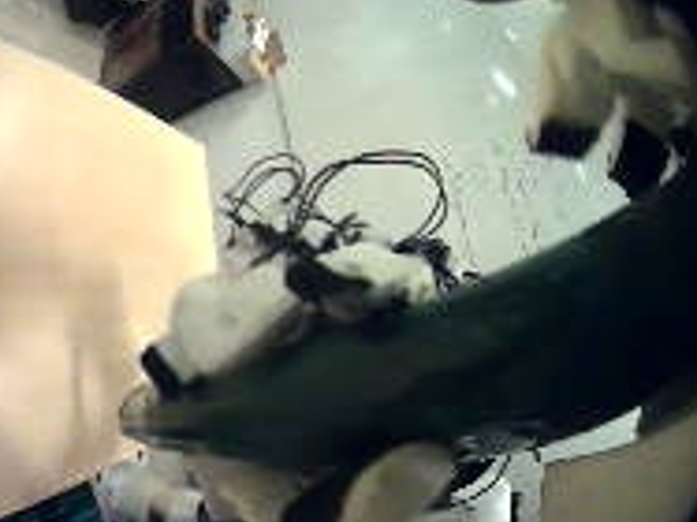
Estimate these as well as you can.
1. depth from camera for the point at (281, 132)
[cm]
Maybe 123.0 cm.
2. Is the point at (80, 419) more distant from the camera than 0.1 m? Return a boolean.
true
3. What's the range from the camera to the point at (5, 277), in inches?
Estimated at 7.0 in.
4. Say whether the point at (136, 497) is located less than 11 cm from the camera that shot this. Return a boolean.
false
